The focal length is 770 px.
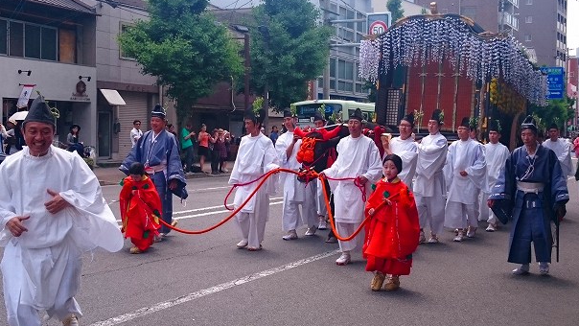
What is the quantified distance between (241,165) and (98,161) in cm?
1912

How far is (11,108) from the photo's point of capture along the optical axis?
25028mm

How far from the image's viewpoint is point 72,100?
89.3ft

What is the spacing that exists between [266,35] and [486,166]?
21377 millimetres

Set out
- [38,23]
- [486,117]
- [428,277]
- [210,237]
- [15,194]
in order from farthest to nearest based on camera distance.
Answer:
[38,23] > [486,117] > [210,237] > [428,277] > [15,194]

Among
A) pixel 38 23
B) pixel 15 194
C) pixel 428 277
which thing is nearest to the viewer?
pixel 15 194

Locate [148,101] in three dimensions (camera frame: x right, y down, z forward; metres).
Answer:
(-5.69, -2.49, 31.26)

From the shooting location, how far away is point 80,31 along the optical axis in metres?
27.8

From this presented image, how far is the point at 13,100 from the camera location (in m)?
25.2

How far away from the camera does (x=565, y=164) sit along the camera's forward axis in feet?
50.3

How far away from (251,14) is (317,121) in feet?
80.3

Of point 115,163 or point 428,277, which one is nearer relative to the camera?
point 428,277

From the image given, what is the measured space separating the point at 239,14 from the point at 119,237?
3511 cm

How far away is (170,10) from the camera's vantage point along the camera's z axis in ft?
87.9

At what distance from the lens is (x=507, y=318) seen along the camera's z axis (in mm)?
6728

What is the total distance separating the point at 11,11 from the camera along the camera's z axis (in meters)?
24.5

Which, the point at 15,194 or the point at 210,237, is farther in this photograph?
the point at 210,237

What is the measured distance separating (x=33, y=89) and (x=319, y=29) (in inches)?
550

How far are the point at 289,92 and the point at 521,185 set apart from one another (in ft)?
81.7

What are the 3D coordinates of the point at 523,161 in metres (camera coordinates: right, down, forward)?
(2.69, -0.02, 8.73)

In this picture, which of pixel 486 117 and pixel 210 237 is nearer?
pixel 210 237

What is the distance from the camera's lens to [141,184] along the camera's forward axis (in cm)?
994

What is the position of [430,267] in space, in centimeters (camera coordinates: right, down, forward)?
(169, 126, 918)
